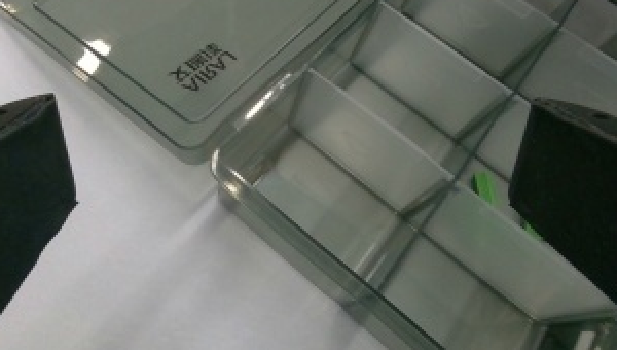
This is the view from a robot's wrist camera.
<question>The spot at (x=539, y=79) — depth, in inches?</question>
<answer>Approximately 8.6 in.</answer>
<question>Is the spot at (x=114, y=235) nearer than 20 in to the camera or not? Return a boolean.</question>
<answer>True</answer>
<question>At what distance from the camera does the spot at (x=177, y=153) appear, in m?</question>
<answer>Approximately 0.155 m.</answer>
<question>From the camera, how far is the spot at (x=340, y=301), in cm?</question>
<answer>Approximately 16.9 cm.</answer>
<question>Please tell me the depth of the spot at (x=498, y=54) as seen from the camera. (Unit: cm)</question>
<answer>Approximately 22.3 cm.</answer>
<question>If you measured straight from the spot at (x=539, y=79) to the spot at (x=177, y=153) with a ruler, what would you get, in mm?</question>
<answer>Approximately 172 mm.</answer>
